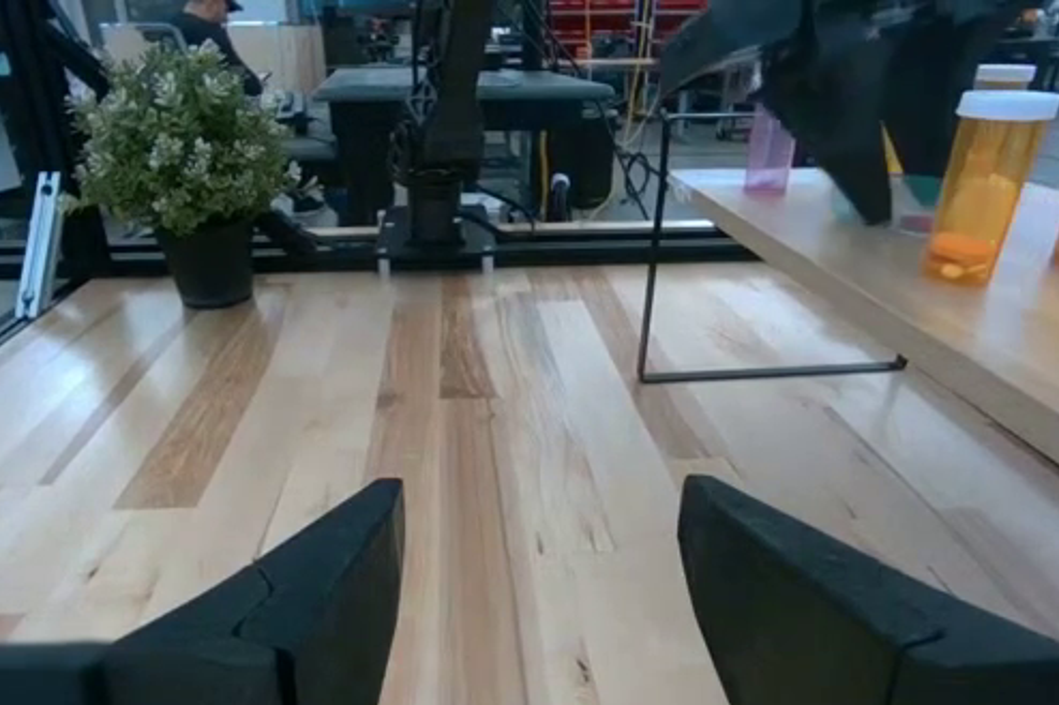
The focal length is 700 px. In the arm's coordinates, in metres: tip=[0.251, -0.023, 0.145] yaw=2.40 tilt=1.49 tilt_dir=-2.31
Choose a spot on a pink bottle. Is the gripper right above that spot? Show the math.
Pink bottle: at (779, 157)
Spot straight below the gripper: below the picture
Offset right in the picture ≈ 0.151 m
Offset up in the picture ≈ 0.301 m
Picture right, in the arm's axes = (cos(yaw), sin(yaw)) = (cos(2.40), sin(2.40)) = (-0.737, 0.675)
Picture up, in the arm's axes = (-sin(yaw), cos(yaw)) = (-0.675, -0.737)
Move = offset right * picture right + offset up * picture up = 0.151 * (-0.737, 0.675) + 0.301 * (-0.675, -0.737) = (-0.314, -0.120) m
Goal = tip + move = (0.251, -0.023) + (-0.314, -0.120) = (-0.063, -0.143) m
Length of the move = sqrt((-0.314)^2 + (-0.120)^2) = 0.336 m
Lined up (within 0.02 m)? 0.336 >= 0.02, so no
